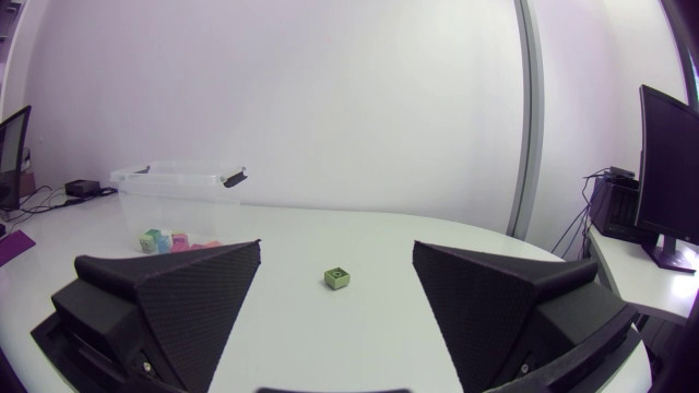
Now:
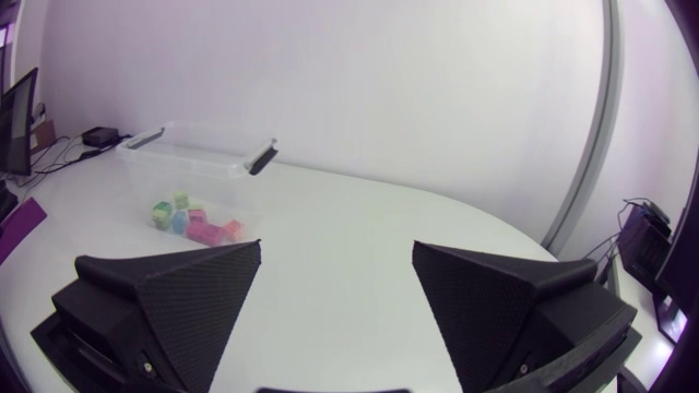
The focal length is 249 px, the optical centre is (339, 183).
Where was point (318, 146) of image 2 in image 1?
[284, 185]
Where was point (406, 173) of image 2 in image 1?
[366, 199]
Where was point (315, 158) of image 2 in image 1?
[282, 197]
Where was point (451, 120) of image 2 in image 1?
[398, 144]
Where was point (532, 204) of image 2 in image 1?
[493, 207]
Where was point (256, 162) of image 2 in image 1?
[230, 177]
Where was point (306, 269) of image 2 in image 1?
[279, 272]
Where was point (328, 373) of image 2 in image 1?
[306, 348]
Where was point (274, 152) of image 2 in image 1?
[244, 177]
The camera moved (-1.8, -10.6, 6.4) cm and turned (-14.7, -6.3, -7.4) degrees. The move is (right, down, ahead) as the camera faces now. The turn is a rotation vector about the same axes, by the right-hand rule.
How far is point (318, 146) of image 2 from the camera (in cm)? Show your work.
Same point in image 1: (284, 185)
Lens distortion: small
Corrected for the turn = (284, 185) rotated by (14.7, 6.3, 7.4) degrees = (315, 115)
Parallax in y = 115 - 146 = -31 px
Pixels from centre = 115 - 183 = -68 px
Depth = (focal length * move down - pixels from centre * move ahead) / parallax = (249 * (-10.6) - (-68) * 6.4) / (-31) = (-2639.4 - (-435.2)) / (-31) = -2204.2 / (-31) = 71.1 cm
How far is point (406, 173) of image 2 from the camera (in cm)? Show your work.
Same point in image 1: (366, 199)
Lens distortion: small
Corrected for the turn = (366, 199) rotated by (14.7, 6.3, 7.4) degrees = (397, 140)
Parallax in y = 140 - 173 = -33 px
Pixels from centre = 140 - 183 = -43 px
Depth = (focal length * move down - pixels from centre * move ahead) / parallax = (249 * (-10.6) - (-43) * 6.4) / (-33) = (-2639.4 - (-275.2)) / (-33) = -2364.2 / (-33) = 71.6 cm
